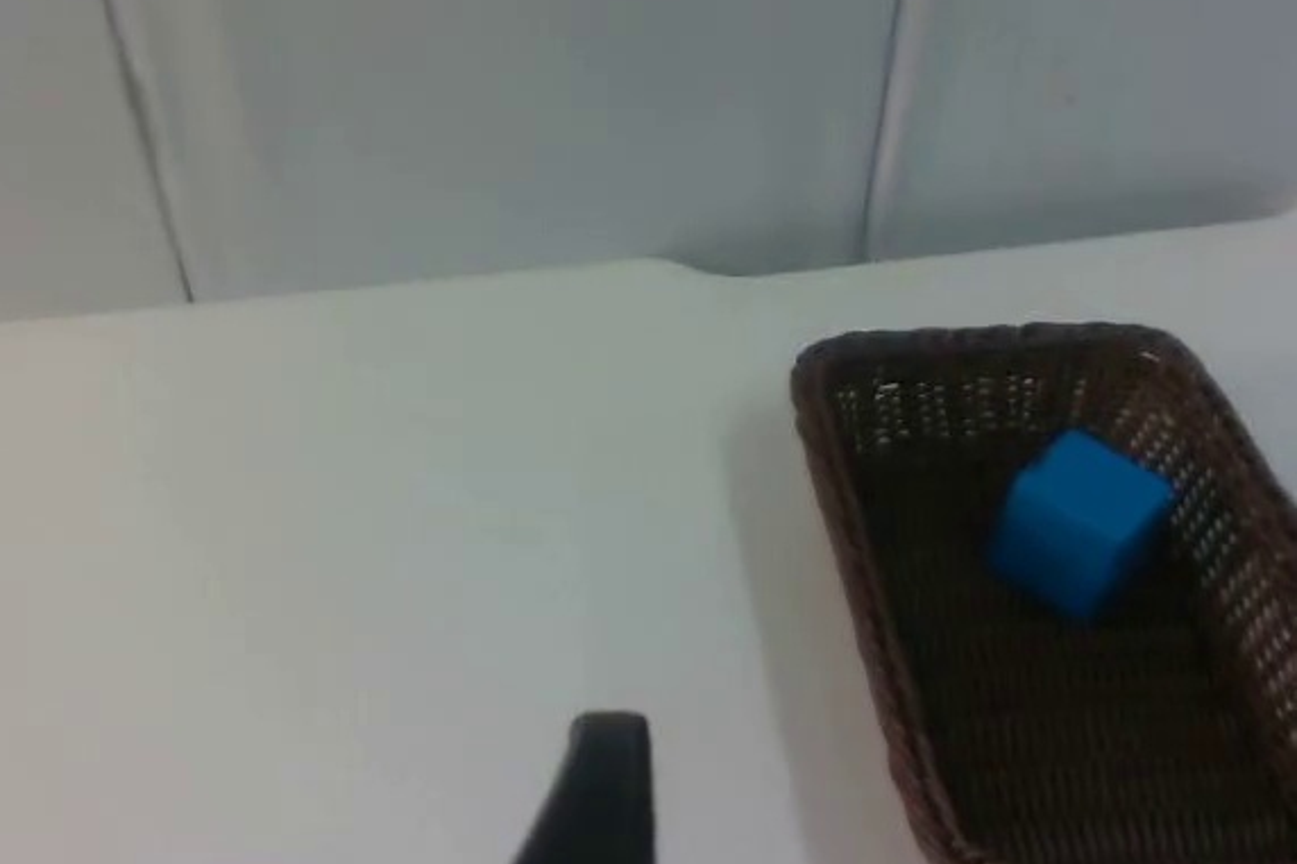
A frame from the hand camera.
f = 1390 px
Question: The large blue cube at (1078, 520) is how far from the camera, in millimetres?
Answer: The large blue cube at (1078, 520) sits about 571 millimetres away.

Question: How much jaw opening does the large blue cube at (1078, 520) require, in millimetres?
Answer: Approximately 60 millimetres.

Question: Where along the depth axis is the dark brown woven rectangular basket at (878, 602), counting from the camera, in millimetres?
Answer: Roughly 537 millimetres from the viewpoint.

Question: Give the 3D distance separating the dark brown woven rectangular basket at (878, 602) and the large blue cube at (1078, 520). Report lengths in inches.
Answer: About 3.9 inches, straight-line.

